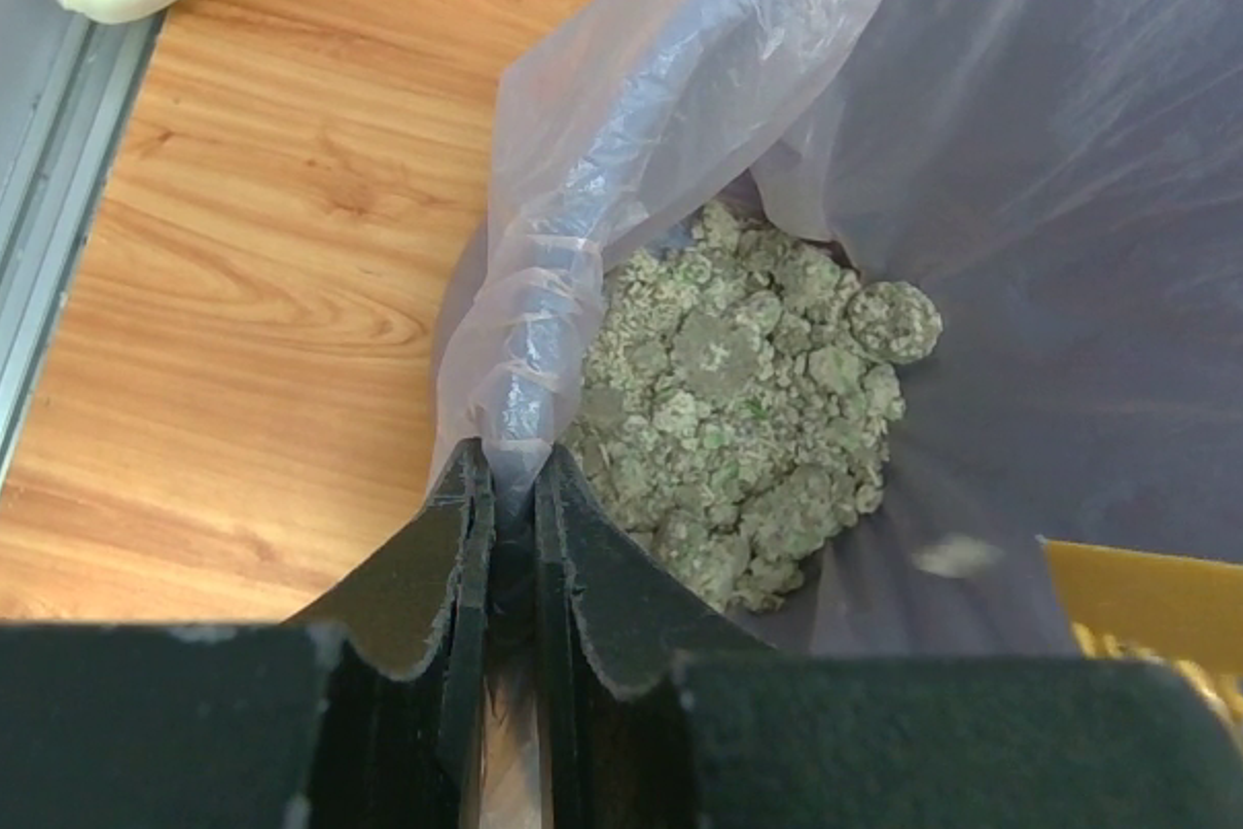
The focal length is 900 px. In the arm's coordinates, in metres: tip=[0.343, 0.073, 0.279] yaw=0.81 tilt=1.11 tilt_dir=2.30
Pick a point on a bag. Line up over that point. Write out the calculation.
Bag: pixel (1147, 363)
Where the gripper would land: (418, 519)
Offset right in the image ≈ 0.212 m
Offset up in the image ≈ 0.044 m
Image right, in the arm's axes = (cos(yaw), sin(yaw)) = (cos(0.81), sin(0.81)) = (0.689, 0.724)
Image up, in the arm's axes = (-sin(yaw), cos(yaw)) = (-0.724, 0.689)
Move = offset right × image right + offset up × image up = 0.212 × (0.689, 0.724) + 0.044 × (-0.724, 0.689) = (0.114, 0.184) m
New position = tip + move = (0.343, 0.073) + (0.114, 0.184) = (0.457, 0.257) m
Distance to move = √(0.114² + 0.184²) = 0.216 m
Lined up before the move (within 0.02 m)? 0.216 ≥ 0.02, so no
